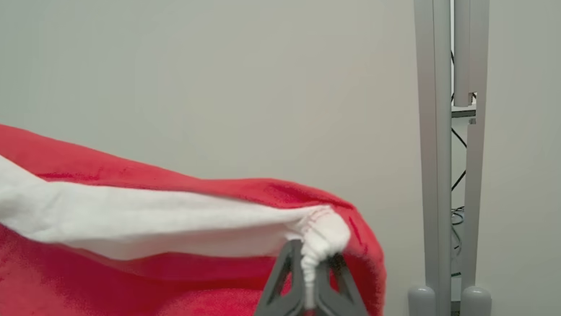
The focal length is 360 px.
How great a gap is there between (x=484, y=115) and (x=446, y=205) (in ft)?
0.385

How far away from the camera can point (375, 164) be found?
0.464m

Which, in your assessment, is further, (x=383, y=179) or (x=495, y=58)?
(x=383, y=179)

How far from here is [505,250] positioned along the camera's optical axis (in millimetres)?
423

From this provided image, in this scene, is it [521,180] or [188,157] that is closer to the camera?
[521,180]

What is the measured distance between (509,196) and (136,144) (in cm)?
57.4

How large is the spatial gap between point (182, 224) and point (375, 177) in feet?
1.268

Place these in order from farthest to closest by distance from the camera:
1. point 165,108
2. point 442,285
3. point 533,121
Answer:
point 165,108
point 442,285
point 533,121

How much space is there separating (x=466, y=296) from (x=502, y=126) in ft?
0.780

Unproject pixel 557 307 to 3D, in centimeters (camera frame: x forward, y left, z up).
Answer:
(40.8, -36.0, -19.1)

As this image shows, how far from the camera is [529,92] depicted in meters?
0.364

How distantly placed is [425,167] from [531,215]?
0.137 meters

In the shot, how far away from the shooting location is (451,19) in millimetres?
379

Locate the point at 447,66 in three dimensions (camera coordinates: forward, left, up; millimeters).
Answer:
(394, -181, 99)

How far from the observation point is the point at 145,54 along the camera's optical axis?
0.567 meters

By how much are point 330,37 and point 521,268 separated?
376mm

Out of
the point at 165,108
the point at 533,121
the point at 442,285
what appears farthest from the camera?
the point at 165,108

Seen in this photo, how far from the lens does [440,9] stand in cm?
38.1

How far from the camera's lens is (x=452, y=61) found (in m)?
0.391

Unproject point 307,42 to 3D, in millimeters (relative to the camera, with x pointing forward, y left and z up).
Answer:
(457, -33, 138)

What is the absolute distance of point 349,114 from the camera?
1.515 feet

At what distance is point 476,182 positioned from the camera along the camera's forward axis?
0.413 meters

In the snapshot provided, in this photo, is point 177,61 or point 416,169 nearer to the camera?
point 416,169
